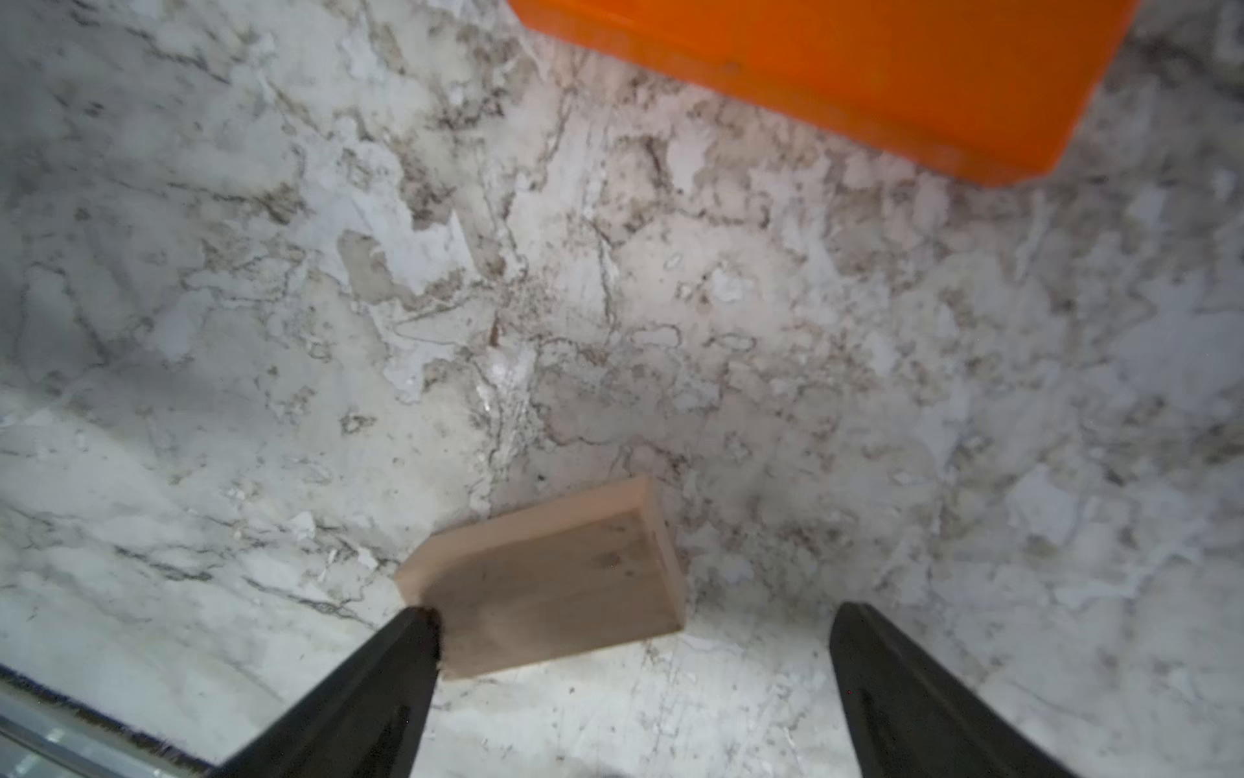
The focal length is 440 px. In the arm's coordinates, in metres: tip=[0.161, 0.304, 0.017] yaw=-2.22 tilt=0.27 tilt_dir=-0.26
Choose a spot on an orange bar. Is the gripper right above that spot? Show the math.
Orange bar: at (875, 67)
Spot straight below the gripper: (628, 635)
Offset right in the picture ≈ 0.036 m
Offset up in the picture ≈ 0.099 m
Picture right, in the arm's axes = (cos(yaw), sin(yaw)) = (cos(-2.22), sin(-2.22)) = (-0.605, -0.797)
Picture up, in the arm's axes = (-sin(yaw), cos(yaw)) = (0.797, -0.605)
Move = offset right × picture right + offset up × picture up = 0.036 × (-0.605, -0.797) + 0.099 × (0.797, -0.605) = (0.057, -0.089) m
New position = tip + move = (0.161, 0.304) + (0.057, -0.089) = (0.218, 0.215) m
Length of the move = √(0.057² + (-0.089)²) = 0.106 m
Lined up (within 0.02 m)? 0.106 ≥ 0.02, so no
